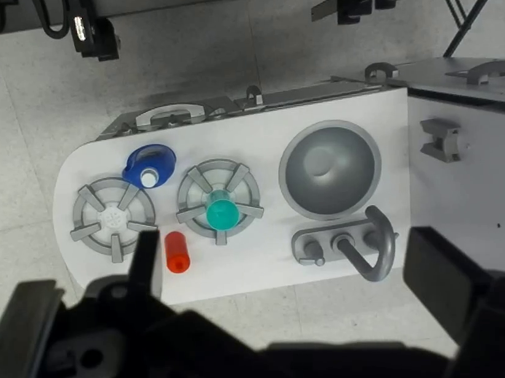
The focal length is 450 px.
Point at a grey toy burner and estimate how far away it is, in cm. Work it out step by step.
Position in the image: (219, 173)
Opposite edges: (185, 223), (251, 173)
Apparent size = √((251 - 185)² + (223 - 173)²) = 83 px
True size ≈ 13.2 cm
Distance from the camera = focal length × true size / apparent size = 450 × 13.2 / 83 = 71.6 cm
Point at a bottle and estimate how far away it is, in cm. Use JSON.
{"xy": [151, 161], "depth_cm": 61.3}
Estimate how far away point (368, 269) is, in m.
0.646
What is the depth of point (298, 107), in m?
0.692
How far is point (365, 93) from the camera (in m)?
0.702
